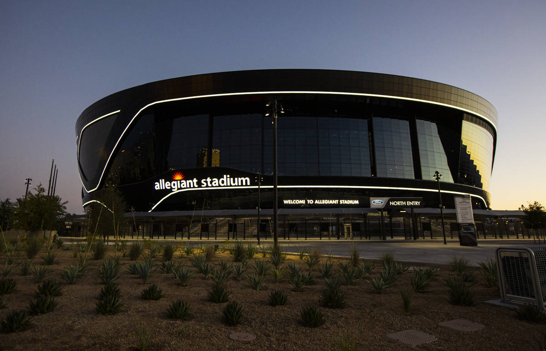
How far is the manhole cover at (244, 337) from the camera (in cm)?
449.6
